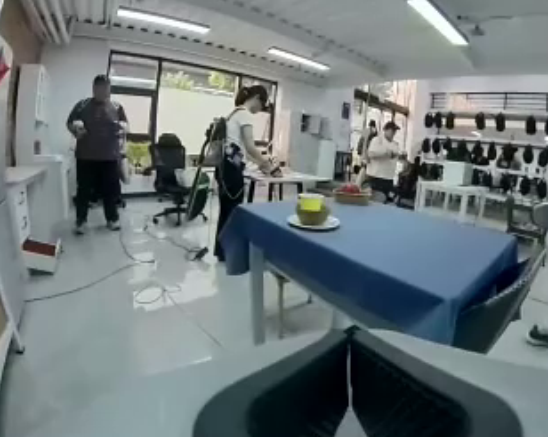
point (159, 233) z-depth ... 3.06 metres
point (541, 178) vs point (248, 18) farther ... point (248, 18)
point (125, 372) vs point (433, 93) nearer ... point (125, 372)
